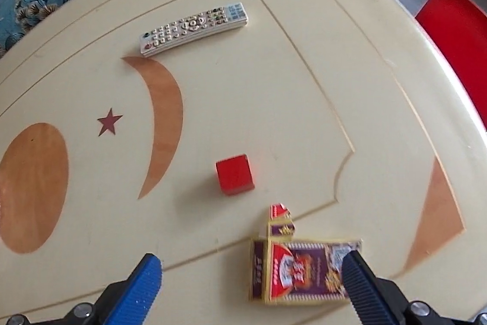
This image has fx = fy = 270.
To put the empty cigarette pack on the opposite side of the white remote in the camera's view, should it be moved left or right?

Left.

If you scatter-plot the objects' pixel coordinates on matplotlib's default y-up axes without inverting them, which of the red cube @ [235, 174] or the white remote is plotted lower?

The white remote.

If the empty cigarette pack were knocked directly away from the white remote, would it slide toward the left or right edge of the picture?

Right.

